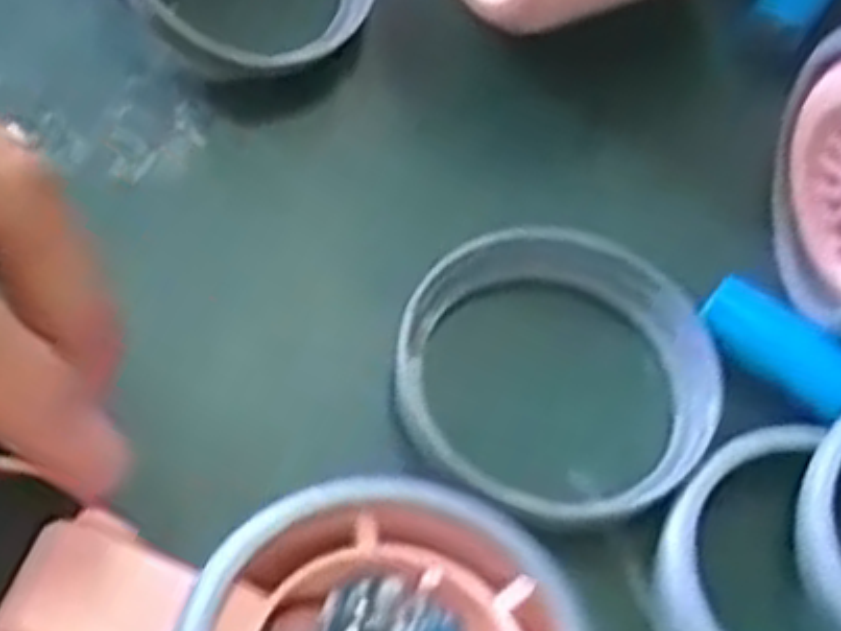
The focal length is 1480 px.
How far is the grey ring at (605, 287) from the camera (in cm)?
27.2
